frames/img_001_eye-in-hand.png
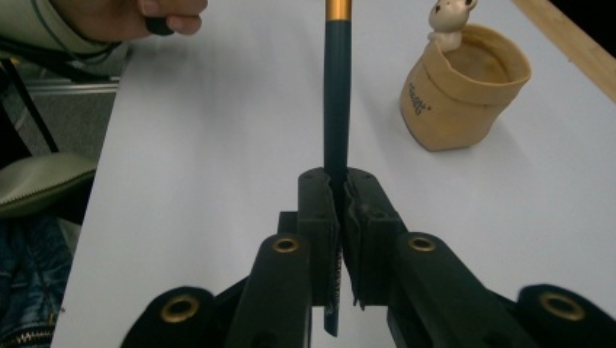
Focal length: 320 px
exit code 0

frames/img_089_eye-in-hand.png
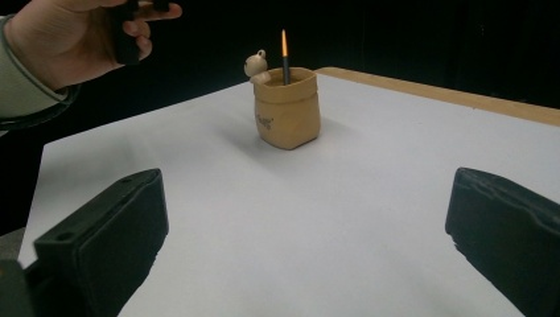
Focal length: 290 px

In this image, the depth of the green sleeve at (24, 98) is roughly 280 mm.
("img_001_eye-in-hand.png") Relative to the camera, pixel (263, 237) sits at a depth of 220 mm.
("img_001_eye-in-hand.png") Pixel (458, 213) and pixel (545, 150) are 123 mm apart.
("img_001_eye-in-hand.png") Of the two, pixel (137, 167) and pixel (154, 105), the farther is pixel (154, 105).
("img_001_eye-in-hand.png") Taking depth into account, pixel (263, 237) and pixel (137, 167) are 116 mm apart.
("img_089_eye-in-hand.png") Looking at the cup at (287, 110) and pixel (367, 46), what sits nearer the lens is the cup at (287, 110).
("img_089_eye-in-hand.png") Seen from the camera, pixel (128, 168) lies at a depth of 350 mm.
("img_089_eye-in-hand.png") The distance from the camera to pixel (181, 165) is 340 mm.
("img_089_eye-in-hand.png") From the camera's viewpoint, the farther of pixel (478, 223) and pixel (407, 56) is pixel (407, 56).
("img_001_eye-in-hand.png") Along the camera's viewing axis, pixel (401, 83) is 326 mm out.
